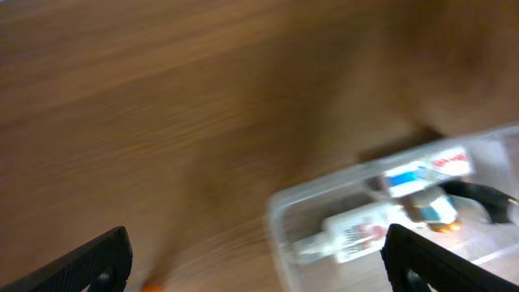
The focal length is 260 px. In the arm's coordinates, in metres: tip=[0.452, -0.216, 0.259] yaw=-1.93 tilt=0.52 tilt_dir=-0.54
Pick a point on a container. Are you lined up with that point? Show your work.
Container: pixel (327, 244)
Spot straight below the gripper: (240, 180)
Gap right in the image: about 0.113 m
Gap up in the image: about -0.079 m
Image right, in the arm's axes = (cos(yaw), sin(yaw)) = (cos(-1.93), sin(-1.93)) = (-0.352, -0.936)
Image up, in the arm's axes = (-sin(yaw), cos(yaw)) = (0.936, -0.352)
Move = gap right * image right + gap up * image up = 0.113 * (-0.352, -0.936) + (-0.079) * (0.936, -0.352) = (-0.114, -0.078) m
Goal = tip + move = (0.452, -0.216) + (-0.114, -0.078) = (0.338, -0.294) m
Distance to move = sqrt((-0.114)^2 + (-0.078)^2) = 0.138 m
Lined up (within 0.02 m)? 0.138 >= 0.02, so no
